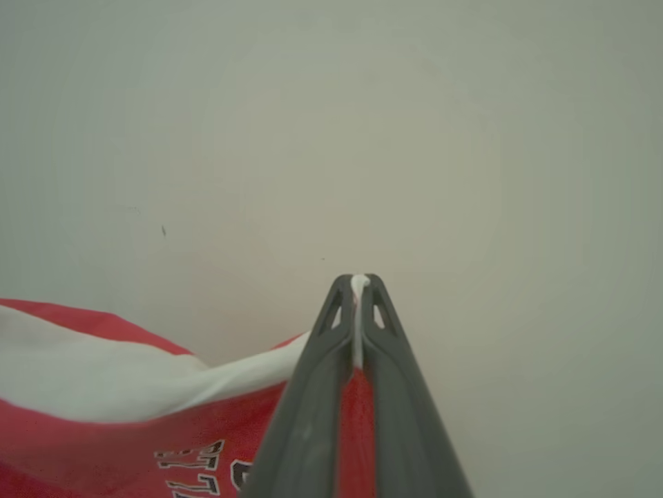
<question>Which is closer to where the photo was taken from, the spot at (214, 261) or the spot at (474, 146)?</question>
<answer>The spot at (474, 146), it seems.</answer>
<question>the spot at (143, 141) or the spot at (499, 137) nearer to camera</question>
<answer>The closer one is the spot at (499, 137).</answer>
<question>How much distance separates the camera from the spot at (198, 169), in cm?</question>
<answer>About 31.4 cm.</answer>
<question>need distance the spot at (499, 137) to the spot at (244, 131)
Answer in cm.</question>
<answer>My estimate is 20.2 cm.</answer>
